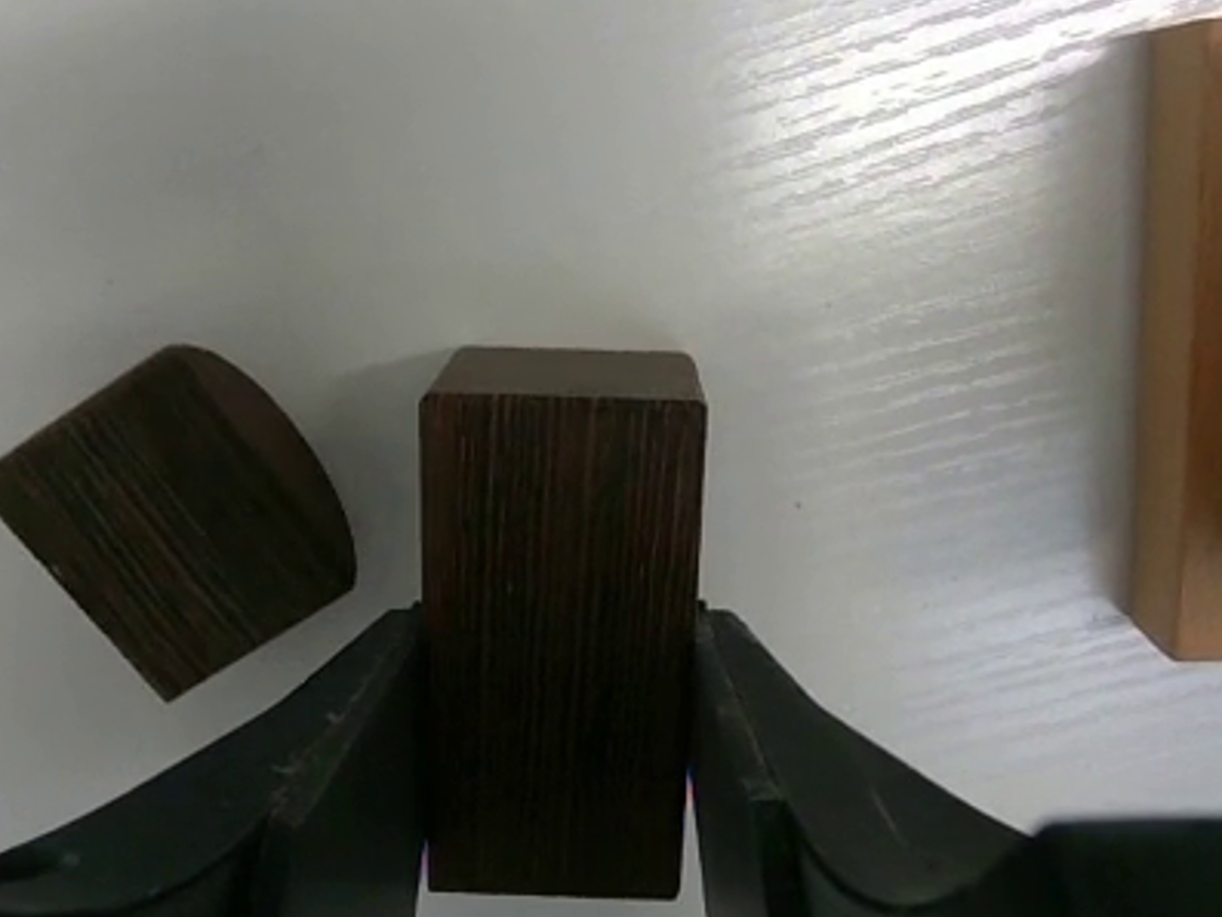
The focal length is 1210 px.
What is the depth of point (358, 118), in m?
0.143
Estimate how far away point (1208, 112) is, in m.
0.130
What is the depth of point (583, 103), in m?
0.142
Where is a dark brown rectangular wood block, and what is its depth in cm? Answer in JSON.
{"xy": [561, 456], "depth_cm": 12.5}
